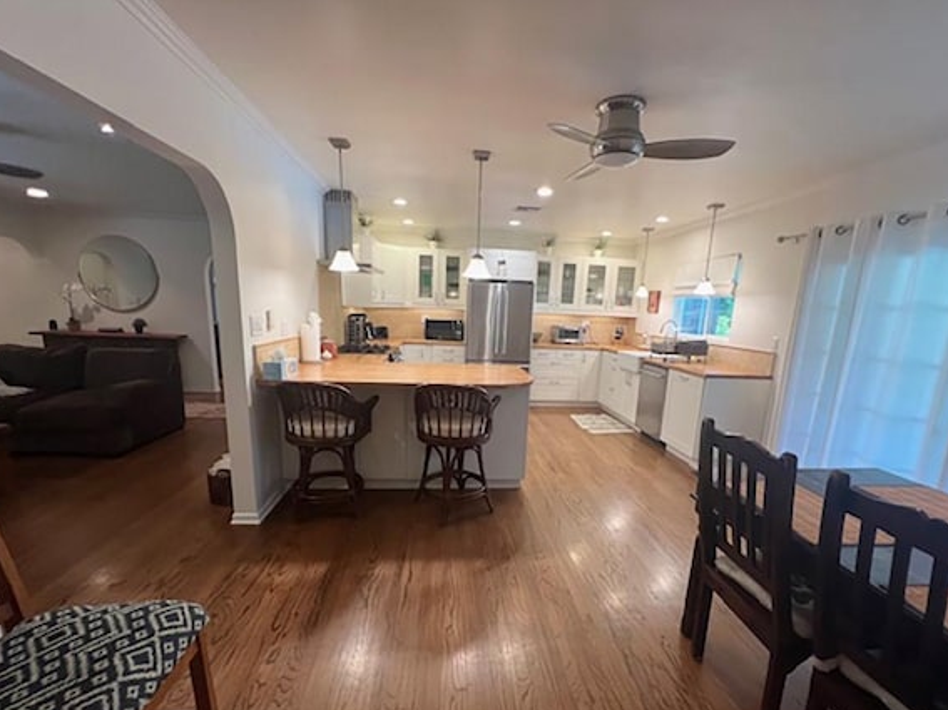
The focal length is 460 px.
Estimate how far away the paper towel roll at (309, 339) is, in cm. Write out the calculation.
Endpoints: (308, 322), (310, 362)
Physical size ≈ 33.1 cm
Size in the image = √((310 - 308)² + (362 - 322)²) = 40 px
Distance = focal length × physical size / size in the image = 460 × 33.1 / 40 = 380.6 cm
